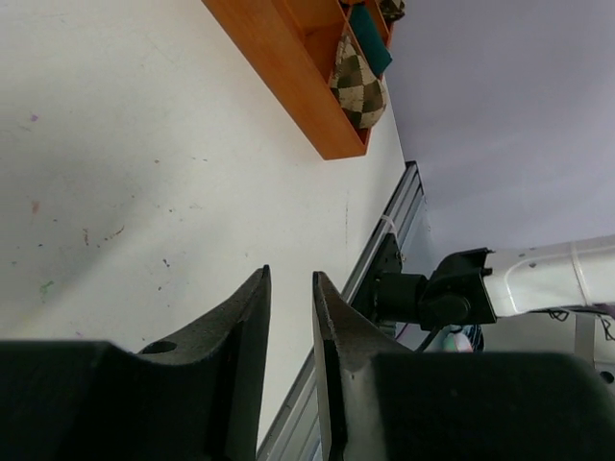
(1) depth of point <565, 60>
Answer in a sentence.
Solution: Point <565, 60> sits about 0.494 metres away.
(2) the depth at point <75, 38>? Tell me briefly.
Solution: Estimated at 0.191 metres.
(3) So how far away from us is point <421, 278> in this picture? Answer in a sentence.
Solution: I'd estimate 0.468 metres.
